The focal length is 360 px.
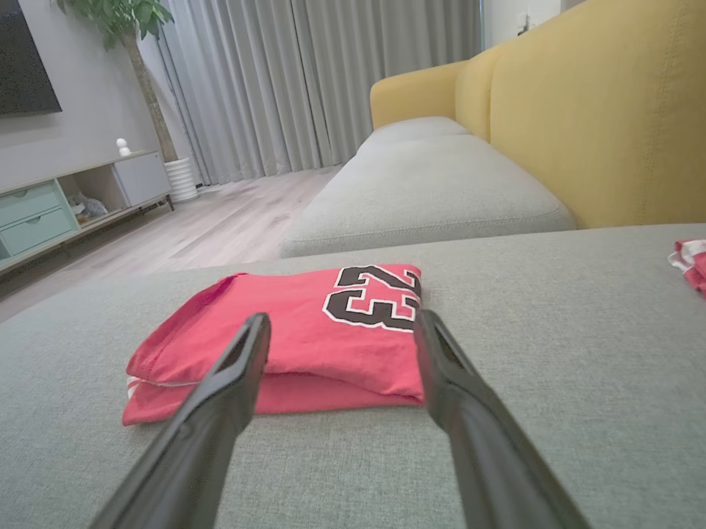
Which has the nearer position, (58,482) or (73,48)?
(58,482)

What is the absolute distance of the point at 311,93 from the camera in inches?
138.58

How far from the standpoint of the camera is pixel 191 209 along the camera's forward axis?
2972mm

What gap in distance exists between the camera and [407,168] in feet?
3.188

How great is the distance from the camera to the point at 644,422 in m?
0.185

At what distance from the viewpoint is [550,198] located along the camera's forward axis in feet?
2.204

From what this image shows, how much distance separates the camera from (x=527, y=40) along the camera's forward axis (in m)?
1.054

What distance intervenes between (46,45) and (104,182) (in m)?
0.967

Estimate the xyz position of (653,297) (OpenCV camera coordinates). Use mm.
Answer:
(230, 25, 279)

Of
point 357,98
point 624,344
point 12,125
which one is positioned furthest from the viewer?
point 357,98

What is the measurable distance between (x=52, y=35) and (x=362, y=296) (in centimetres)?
338.2

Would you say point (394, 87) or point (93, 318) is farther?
point (394, 87)

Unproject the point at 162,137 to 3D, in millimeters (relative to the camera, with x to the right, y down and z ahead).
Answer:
(-1679, -1122, 3180)

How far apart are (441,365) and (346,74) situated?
12.362ft

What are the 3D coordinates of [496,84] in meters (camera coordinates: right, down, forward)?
(0.515, -0.647, 1.362)

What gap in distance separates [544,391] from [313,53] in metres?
3.768

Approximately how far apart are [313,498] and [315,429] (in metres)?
0.041

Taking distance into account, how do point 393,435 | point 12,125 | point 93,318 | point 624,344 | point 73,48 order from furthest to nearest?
point 73,48
point 12,125
point 93,318
point 624,344
point 393,435

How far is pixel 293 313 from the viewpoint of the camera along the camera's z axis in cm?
26.3

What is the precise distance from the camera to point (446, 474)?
17.6 cm

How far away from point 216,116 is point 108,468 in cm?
404.9

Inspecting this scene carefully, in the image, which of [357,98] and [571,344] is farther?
[357,98]

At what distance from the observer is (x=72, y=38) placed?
2578 millimetres
